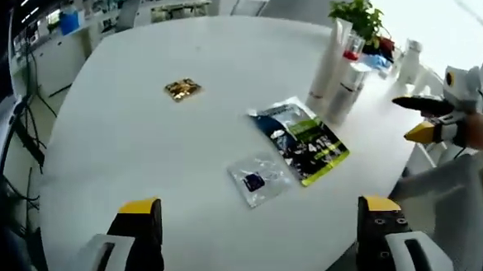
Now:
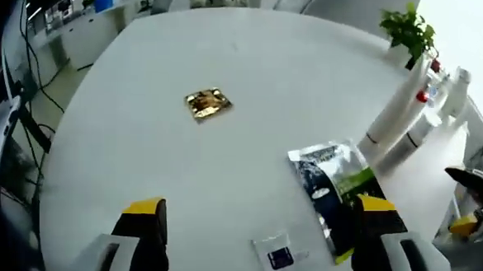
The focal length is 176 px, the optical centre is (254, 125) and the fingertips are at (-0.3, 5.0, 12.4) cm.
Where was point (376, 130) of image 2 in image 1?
[315, 87]
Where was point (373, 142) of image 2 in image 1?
[317, 98]
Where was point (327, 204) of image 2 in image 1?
[284, 141]
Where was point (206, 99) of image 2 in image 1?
[181, 86]
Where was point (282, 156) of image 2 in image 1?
[243, 114]
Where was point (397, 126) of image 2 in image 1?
[333, 80]
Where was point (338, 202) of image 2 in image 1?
[293, 139]
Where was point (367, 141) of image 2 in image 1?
[312, 98]
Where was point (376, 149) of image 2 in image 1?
[321, 103]
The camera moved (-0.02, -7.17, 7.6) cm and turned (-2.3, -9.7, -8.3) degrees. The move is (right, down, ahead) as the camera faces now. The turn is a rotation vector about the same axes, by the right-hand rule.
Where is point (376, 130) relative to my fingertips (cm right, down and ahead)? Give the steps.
In image 1: (315, 87)
Lens distortion: too large to triangulate
Depth ≈ 21.0 cm
Right of the camera ≈ 17.7 cm
Down from the camera ≈ 0.7 cm
Offset = (right, down, depth) - fingertips = (17.7, 0.7, 21.0) - (-0.3, 5.0, 12.4) = (18.0, -4.3, 8.6) cm
Between the fingers? no
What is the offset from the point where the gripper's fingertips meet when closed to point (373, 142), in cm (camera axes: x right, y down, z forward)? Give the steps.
In image 1: (317, 98)
Lens distortion: too large to triangulate
Depth ≈ 22.0 cm
Right of the camera ≈ 18.1 cm
Down from the camera ≈ 2.6 cm
Offset = (right, down, depth) - fingertips = (18.1, 2.6, 22.0) - (-0.3, 5.0, 12.4) = (18.4, -2.4, 9.6) cm
Between the fingers? no
